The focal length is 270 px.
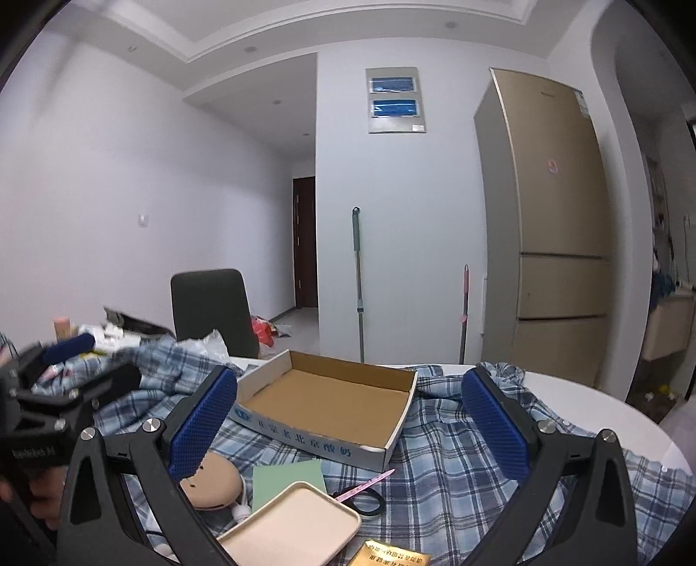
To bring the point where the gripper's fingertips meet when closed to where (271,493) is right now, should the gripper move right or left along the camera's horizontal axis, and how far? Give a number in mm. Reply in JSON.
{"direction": "left", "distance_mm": 71}

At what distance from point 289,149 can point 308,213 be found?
1.105 meters

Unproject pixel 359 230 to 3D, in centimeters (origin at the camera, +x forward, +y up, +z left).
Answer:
(144.2, 33.0, -6.9)

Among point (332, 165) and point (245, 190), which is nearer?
point (332, 165)

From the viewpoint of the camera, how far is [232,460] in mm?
246

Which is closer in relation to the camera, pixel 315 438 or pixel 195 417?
pixel 195 417

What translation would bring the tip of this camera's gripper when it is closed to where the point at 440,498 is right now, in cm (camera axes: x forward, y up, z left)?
(4.8, -15.2, -8.4)

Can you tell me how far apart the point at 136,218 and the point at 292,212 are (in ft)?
9.718

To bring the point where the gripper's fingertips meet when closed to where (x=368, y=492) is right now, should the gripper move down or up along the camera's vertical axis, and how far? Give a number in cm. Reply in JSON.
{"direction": "down", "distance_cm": 15.8}

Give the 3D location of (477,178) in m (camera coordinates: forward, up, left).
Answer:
(1.256, 0.619, -0.719)

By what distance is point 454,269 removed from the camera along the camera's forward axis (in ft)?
4.458

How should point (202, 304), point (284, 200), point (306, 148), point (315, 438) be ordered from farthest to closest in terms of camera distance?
point (284, 200) > point (306, 148) > point (202, 304) > point (315, 438)

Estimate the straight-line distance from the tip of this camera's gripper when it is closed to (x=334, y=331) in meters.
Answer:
1.435

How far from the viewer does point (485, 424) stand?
0.080 m

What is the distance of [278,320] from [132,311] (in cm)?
240.9

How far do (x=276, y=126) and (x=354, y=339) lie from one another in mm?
2645

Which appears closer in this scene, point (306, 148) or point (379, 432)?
point (379, 432)

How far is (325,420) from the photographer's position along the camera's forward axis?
0.336 meters

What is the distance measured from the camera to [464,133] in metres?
1.224

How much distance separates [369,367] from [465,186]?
1261 mm

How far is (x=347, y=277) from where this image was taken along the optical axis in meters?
1.489

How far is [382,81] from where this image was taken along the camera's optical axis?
1.256 m

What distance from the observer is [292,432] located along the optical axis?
10.66 inches

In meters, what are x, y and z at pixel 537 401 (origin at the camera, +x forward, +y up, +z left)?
(0.243, -0.134, -0.232)

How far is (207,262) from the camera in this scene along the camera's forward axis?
7.494 feet

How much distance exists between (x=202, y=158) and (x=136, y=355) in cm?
238.5

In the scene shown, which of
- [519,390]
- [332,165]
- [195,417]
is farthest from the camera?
[332,165]
